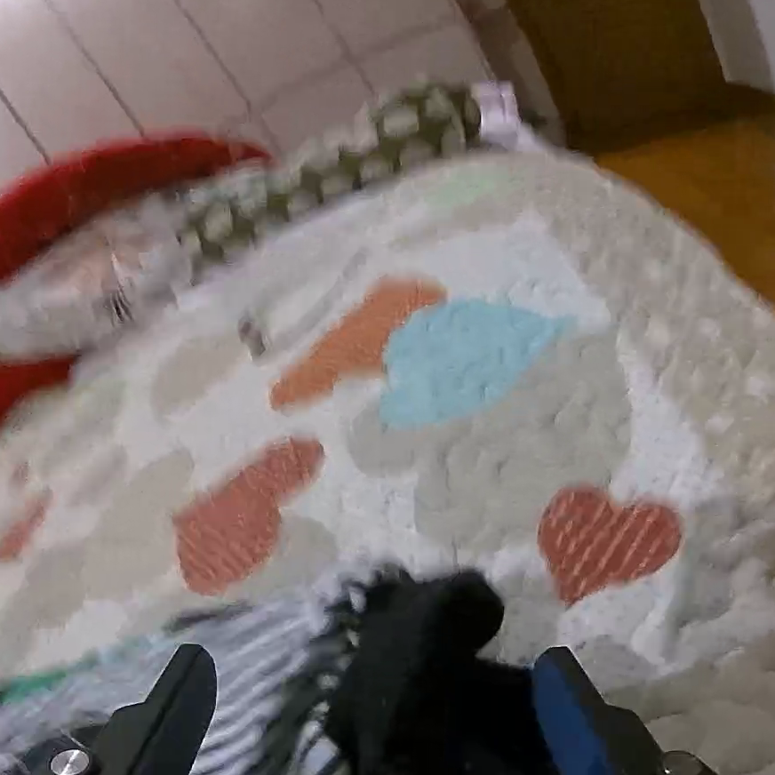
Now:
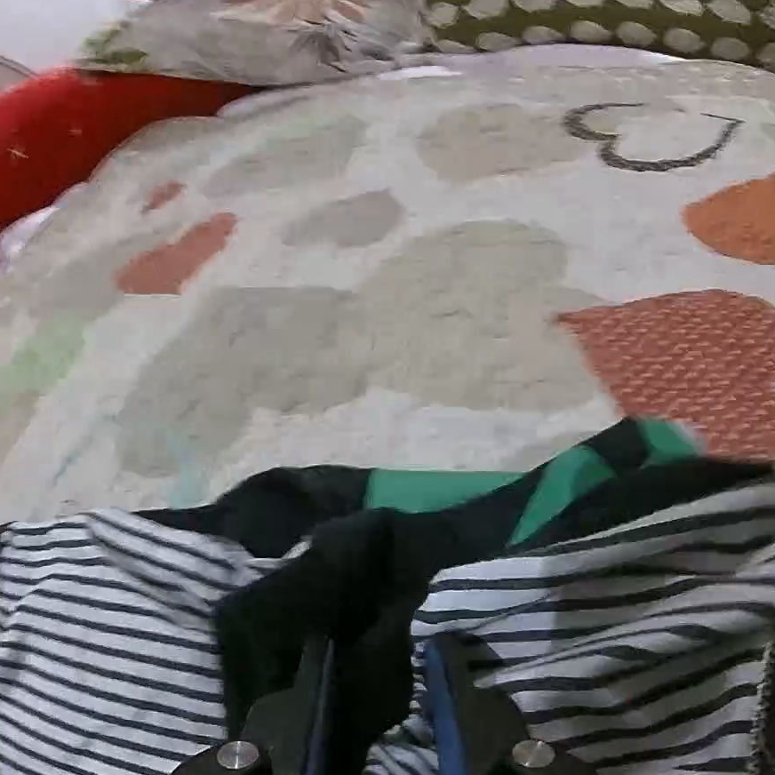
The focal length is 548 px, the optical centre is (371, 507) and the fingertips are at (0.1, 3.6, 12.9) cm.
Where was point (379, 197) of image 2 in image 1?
[118, 453]
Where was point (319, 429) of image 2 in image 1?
[61, 634]
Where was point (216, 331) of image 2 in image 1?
[32, 582]
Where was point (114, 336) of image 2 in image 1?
out of view
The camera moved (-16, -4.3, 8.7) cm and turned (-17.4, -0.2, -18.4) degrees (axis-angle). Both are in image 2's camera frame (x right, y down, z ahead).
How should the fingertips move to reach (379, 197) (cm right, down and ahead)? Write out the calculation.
In image 1: (118, 453)
Lens distortion: too large to triangulate
Depth by eye ≈ 27.0 cm
Right of the camera ≈ 0.5 cm
Down from the camera ≈ -17.3 cm
From the fingertips = (right, down, depth) - fingertips = (0.5, -17.3, 27.0) - (0.1, 3.6, 12.9) = (0.4, -20.9, 14.1) cm
Between the fingers? no
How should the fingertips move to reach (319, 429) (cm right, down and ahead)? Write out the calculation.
In image 1: (61, 634)
Lens distortion: too large to triangulate
Depth by eye ≈ 18.7 cm
Right of the camera = (x - centre x) × depth / focal length = (319 - 371) × 18.7 / 548 = -1.8 cm
Down from the camera = (y - centre y) × depth / focal length = (429 - 507) × 18.7 / 548 = -2.7 cm
From the fingertips = (right, down, depth) - fingertips = (-1.8, -2.7, 18.7) - (0.1, 3.6, 12.9) = (-1.9, -6.3, 5.8) cm
Between the fingers? no
